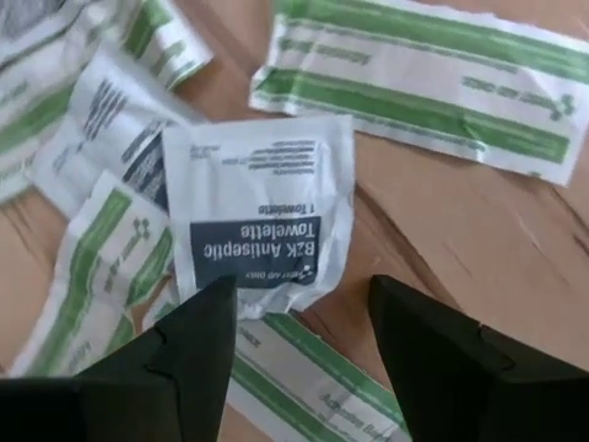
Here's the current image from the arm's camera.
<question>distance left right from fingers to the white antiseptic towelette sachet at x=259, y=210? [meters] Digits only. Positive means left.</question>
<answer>0.014</answer>
